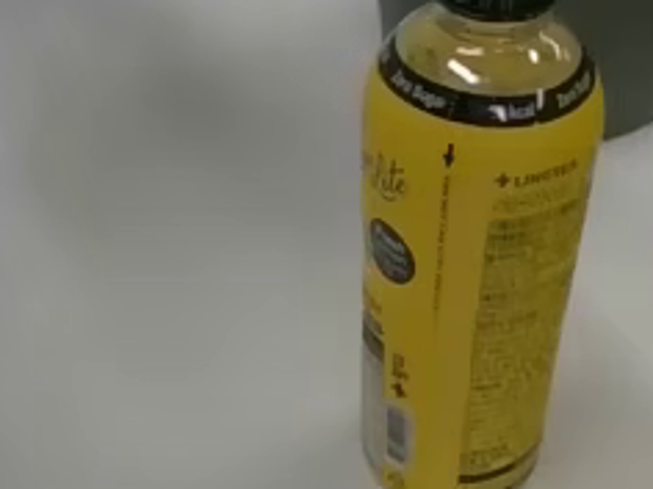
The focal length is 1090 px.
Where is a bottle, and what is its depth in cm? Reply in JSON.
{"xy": [480, 139], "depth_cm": 25.8}
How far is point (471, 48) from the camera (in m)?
0.257
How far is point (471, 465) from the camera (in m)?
0.347
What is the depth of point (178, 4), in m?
0.593
